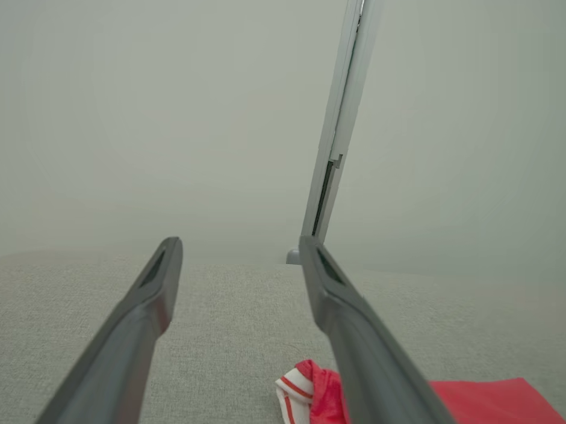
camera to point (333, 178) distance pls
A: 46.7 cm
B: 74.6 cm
B

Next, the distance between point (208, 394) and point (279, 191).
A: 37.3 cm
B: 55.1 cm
B

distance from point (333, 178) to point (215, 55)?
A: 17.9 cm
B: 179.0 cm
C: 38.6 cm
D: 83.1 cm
C

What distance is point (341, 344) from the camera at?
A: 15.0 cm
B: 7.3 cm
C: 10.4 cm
B

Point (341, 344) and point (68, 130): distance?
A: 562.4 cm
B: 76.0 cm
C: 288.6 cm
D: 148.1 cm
B

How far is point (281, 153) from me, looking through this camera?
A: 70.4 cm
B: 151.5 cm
A

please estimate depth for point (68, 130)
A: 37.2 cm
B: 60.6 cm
B

